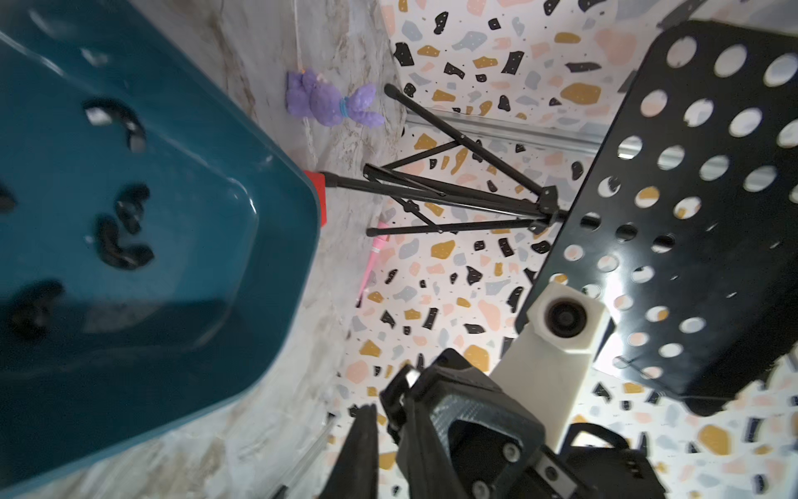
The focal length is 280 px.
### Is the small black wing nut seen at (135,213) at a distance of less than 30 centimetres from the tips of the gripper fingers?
yes

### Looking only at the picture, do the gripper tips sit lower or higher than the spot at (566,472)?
higher

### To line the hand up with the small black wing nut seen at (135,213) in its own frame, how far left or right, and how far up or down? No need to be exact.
left by 15 centimetres, up by 4 centimetres

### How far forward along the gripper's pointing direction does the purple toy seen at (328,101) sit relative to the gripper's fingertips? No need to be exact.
21 centimetres

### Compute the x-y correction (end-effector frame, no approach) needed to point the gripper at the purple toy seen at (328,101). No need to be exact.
left by 6 centimetres, up by 9 centimetres

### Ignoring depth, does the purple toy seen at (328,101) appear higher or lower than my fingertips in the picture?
higher

